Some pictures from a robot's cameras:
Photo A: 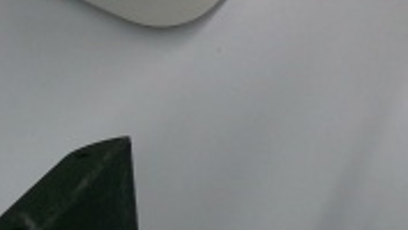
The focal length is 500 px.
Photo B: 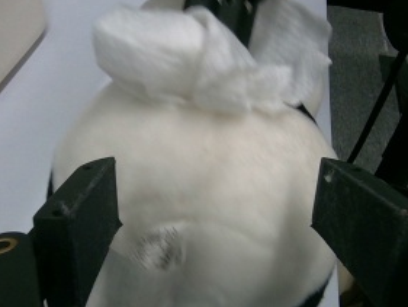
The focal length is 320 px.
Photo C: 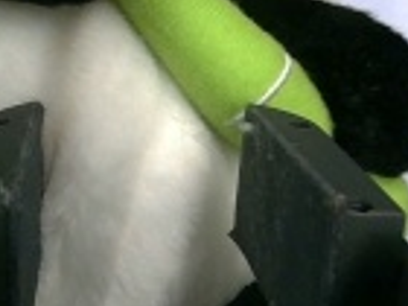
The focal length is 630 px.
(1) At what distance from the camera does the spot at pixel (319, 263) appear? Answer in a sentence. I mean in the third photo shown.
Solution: The depth is 7.7 cm.
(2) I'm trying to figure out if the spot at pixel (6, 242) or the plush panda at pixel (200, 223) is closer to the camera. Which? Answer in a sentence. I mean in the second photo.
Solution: The spot at pixel (6, 242) is closer.
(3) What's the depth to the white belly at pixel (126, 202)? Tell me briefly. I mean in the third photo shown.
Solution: Estimated at 9.6 cm.
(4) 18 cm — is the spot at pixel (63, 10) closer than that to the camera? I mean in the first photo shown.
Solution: no
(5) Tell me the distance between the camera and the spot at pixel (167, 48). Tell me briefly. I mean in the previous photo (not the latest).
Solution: Roughly 10.7 cm.
